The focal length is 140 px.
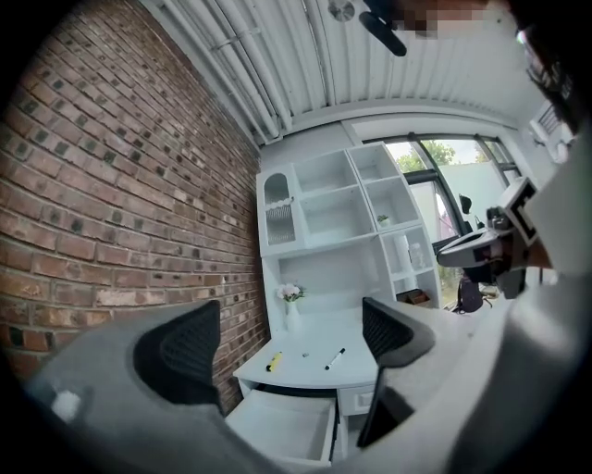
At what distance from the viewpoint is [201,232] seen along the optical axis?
588 mm

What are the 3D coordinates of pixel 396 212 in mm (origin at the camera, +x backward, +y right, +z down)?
(-891, 747, -153)

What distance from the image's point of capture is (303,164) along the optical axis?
3.190 feet

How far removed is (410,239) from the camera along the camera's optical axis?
767 millimetres

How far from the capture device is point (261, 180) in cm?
100.1

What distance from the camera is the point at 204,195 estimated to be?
2.114 feet

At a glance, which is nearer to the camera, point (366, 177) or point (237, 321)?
point (237, 321)

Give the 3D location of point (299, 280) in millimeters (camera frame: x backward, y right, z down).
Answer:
(-1072, 35, 379)

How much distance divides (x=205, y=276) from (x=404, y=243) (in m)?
1.26

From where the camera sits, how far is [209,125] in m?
0.70

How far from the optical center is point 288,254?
86.7cm

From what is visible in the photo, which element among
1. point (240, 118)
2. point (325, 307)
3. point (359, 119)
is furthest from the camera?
point (359, 119)

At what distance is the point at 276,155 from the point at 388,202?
1.27 m

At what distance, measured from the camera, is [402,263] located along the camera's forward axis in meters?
0.87

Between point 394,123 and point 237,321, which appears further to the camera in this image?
point 394,123

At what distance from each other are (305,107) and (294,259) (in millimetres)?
1745

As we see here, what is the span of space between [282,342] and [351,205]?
1.03 m
